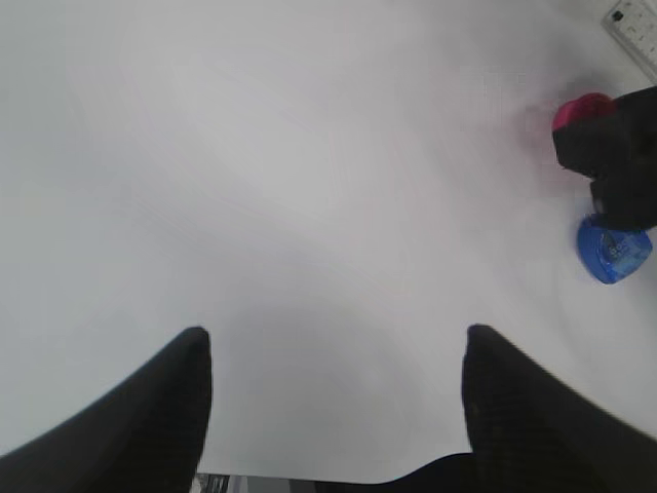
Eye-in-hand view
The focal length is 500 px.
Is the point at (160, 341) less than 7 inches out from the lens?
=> No.
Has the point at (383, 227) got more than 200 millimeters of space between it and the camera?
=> Yes.
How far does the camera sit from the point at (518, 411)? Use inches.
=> 3.5 inches.
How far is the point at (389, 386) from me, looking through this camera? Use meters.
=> 0.297 meters.
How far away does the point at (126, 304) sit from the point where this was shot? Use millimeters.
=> 268 millimeters.
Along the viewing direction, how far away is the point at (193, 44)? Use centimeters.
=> 26.6 centimeters.
